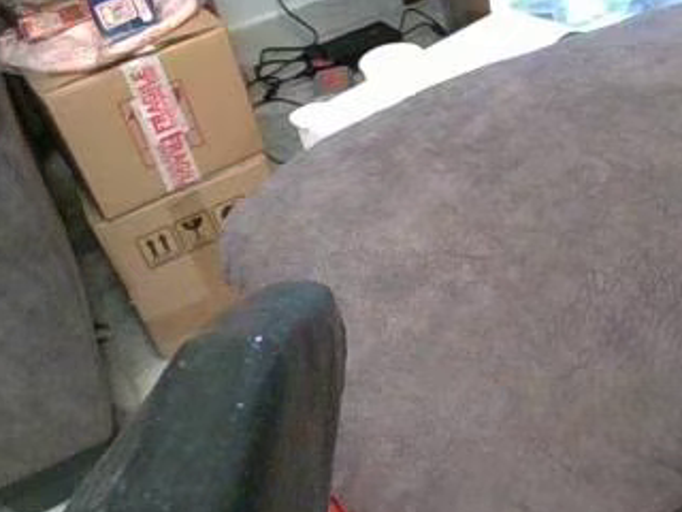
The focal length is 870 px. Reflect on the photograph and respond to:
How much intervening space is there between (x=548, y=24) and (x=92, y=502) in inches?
39.36

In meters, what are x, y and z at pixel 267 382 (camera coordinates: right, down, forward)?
(-0.006, 0.010, 0.070)

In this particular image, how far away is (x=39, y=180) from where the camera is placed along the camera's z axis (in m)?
0.901

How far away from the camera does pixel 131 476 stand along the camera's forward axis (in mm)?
63

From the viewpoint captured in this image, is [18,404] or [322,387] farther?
[18,404]

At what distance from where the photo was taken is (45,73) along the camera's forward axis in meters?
1.027

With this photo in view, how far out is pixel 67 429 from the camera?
3.229ft

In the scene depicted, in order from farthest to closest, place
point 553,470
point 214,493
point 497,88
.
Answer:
point 497,88 > point 553,470 > point 214,493

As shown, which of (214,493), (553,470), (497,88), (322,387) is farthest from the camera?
(497,88)

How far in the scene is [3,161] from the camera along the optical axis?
0.841m

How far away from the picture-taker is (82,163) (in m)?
1.044

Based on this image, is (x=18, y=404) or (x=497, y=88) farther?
(x=18, y=404)

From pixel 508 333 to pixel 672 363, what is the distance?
3.03 inches

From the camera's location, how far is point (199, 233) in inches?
44.81

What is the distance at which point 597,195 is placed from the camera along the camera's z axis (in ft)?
1.307

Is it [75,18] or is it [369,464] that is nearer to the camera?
[369,464]

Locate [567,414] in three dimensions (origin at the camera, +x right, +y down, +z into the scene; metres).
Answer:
(0.099, 0.069, 0.362)

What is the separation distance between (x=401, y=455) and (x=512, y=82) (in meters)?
0.217

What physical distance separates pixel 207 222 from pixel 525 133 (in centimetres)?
75.3

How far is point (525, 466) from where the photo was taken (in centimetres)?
35.8

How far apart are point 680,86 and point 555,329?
160 mm

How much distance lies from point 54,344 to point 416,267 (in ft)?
2.086

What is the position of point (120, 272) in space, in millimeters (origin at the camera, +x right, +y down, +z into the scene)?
(-275, 22, 1126)
